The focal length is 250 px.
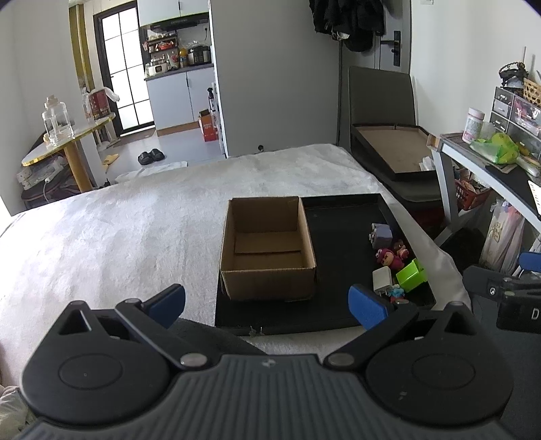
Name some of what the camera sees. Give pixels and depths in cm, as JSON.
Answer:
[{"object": "black tray", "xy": [342, 304], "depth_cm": 41.8}, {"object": "lime green block", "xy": [410, 276], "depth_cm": 40.0}, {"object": "bed", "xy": [135, 230], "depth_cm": 62.2}, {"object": "white charger plug", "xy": [382, 279], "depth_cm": 42.9}, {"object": "cardboard box", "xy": [266, 250], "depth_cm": 51.8}, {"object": "lilac cube", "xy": [381, 233], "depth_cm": 49.4}]

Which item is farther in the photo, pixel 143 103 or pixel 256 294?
pixel 143 103

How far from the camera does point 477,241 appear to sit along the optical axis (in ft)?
2.319

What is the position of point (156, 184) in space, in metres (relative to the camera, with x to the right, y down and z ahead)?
(-0.382, -0.145, 0.812)

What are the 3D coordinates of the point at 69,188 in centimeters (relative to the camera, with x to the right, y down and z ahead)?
(-126.6, -24.7, 124.9)

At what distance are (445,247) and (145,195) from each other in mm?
1065

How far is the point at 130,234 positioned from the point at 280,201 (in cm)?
41.2

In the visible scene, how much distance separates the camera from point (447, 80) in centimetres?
71.8

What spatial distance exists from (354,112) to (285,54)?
0.865 metres

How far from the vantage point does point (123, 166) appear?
2.061 metres

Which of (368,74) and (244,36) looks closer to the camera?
(368,74)

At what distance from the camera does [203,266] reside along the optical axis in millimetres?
507

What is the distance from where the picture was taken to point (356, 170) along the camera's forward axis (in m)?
0.767

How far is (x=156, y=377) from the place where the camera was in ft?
0.164

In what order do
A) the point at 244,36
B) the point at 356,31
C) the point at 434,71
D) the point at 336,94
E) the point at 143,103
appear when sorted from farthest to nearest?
the point at 143,103, the point at 336,94, the point at 244,36, the point at 356,31, the point at 434,71

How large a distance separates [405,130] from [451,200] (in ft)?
1.695

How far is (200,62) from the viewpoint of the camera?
2319 millimetres

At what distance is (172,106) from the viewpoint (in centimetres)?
241.4
